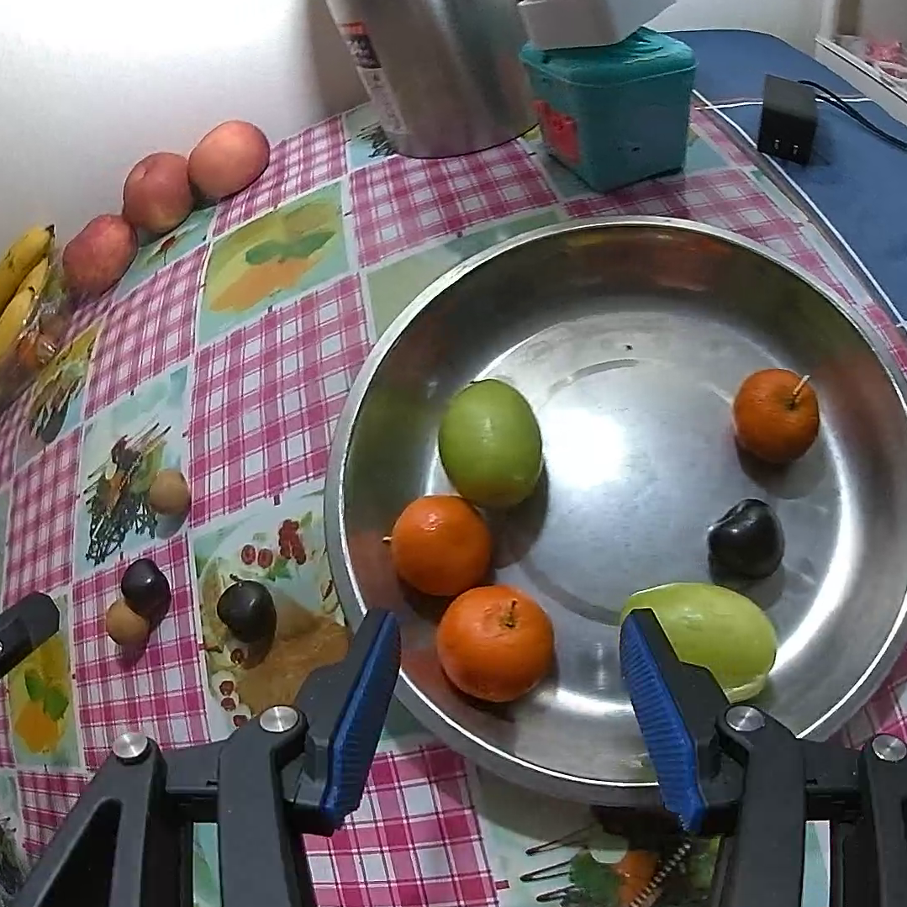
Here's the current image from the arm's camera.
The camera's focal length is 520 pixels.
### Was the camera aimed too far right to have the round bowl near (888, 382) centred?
no

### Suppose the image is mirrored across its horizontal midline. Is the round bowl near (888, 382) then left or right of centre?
right

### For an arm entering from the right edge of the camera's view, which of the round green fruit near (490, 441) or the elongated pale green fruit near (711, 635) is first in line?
the elongated pale green fruit

